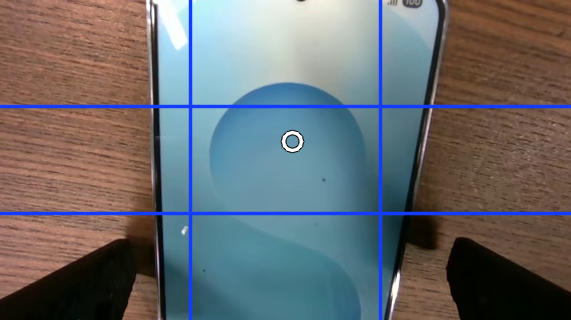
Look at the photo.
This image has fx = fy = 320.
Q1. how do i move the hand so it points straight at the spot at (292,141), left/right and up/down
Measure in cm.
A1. Right: 0.1 cm, up: 3.4 cm.

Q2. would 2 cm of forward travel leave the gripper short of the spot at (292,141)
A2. No.

